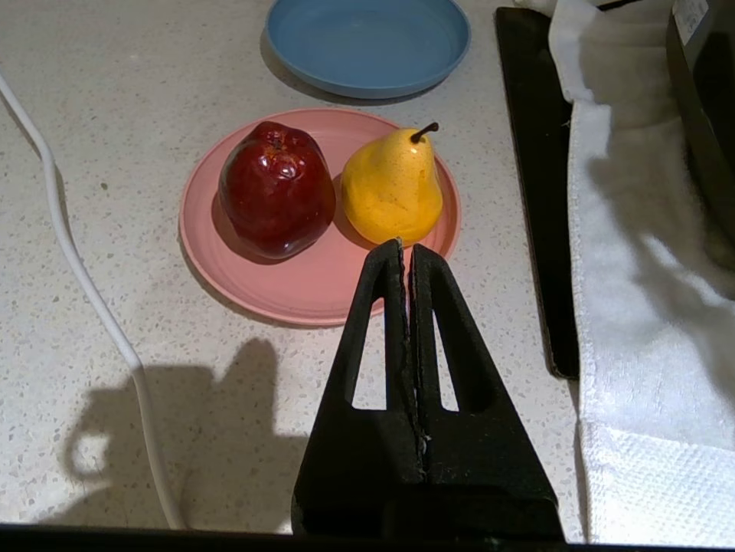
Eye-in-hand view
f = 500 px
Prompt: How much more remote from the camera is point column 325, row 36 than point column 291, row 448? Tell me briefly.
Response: That's about 0.222 meters.

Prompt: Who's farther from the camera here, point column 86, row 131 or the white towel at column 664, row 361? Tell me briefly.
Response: Farther: point column 86, row 131

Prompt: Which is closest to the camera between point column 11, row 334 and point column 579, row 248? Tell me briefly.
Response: Point column 11, row 334 is closer.

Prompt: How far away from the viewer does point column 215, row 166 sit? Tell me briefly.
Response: About 0.365 meters from the camera.

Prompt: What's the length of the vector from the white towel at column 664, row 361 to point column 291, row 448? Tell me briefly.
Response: Roughly 0.236 meters.

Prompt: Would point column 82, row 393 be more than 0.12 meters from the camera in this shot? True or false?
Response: True

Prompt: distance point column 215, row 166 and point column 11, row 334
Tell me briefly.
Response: About 0.174 meters, straight-line.

